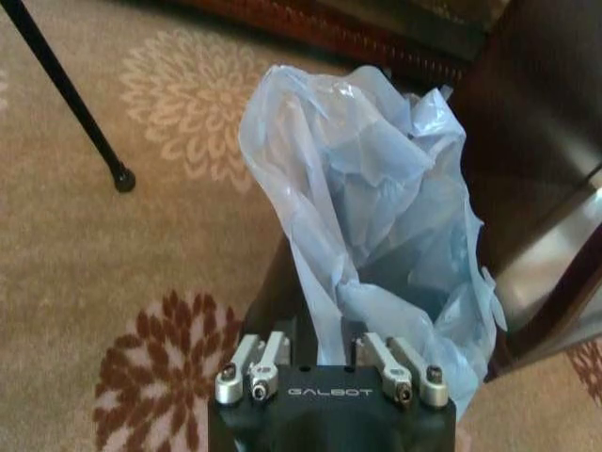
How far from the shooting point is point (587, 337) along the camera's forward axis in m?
0.744

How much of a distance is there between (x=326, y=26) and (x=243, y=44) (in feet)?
0.799

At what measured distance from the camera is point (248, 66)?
848mm

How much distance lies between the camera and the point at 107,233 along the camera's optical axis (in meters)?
0.479

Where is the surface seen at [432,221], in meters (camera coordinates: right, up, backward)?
(0.156, 0.006, -0.377)

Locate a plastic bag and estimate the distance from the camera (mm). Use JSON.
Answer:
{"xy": [376, 217], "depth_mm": 380}

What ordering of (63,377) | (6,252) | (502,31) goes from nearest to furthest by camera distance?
(63,377), (6,252), (502,31)

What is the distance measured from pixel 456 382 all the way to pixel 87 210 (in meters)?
0.539

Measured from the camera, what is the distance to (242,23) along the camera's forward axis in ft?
3.096

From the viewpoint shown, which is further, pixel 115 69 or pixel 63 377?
pixel 115 69

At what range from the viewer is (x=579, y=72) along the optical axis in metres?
0.781

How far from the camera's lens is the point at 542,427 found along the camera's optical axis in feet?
2.112

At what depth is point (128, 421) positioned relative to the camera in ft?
1.224

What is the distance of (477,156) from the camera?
88.3cm

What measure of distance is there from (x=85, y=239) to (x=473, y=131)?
34.38 inches

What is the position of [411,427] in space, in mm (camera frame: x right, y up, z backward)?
(38, -53, -109)

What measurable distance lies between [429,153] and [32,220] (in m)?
0.556

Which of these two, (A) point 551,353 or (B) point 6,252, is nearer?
(B) point 6,252
